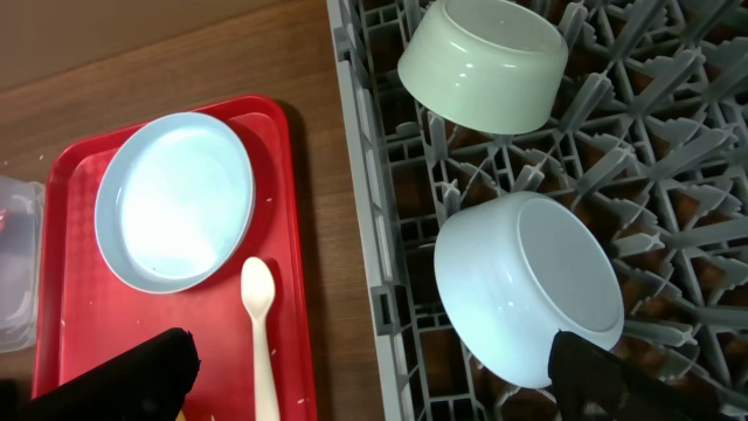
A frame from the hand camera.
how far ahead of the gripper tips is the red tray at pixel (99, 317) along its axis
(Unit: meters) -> 0.237 metres
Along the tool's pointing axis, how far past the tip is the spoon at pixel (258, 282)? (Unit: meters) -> 0.218 metres
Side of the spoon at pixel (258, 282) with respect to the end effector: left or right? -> Left
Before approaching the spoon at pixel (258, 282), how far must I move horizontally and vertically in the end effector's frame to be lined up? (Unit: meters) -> Left 0.104 metres; down 0.135 metres
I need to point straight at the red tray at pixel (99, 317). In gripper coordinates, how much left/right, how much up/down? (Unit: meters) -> Left 0.285 metres; down 0.195 metres
